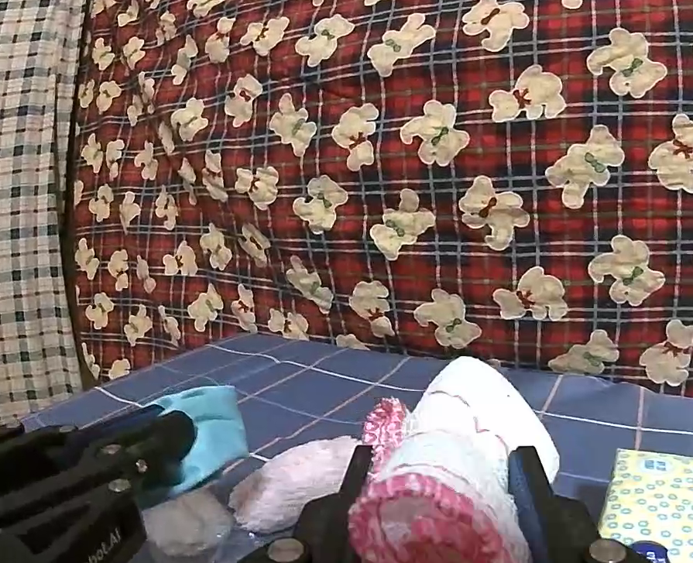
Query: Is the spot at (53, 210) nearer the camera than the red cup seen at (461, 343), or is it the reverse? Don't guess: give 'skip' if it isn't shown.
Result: skip
